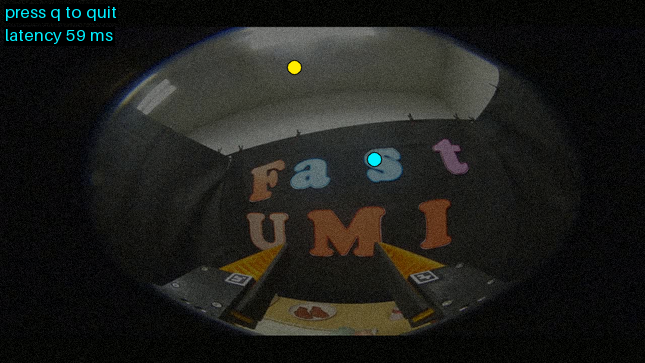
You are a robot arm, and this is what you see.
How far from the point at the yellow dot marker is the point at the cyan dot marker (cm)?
137.0
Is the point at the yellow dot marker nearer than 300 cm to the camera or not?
yes
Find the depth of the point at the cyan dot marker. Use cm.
79.2
